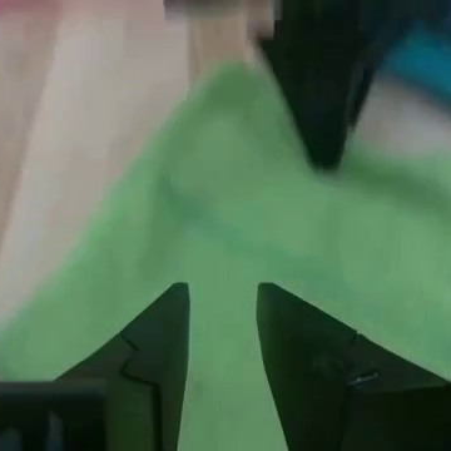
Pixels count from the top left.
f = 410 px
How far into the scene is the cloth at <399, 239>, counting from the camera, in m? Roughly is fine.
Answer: 0.19
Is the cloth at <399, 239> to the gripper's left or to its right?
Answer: right
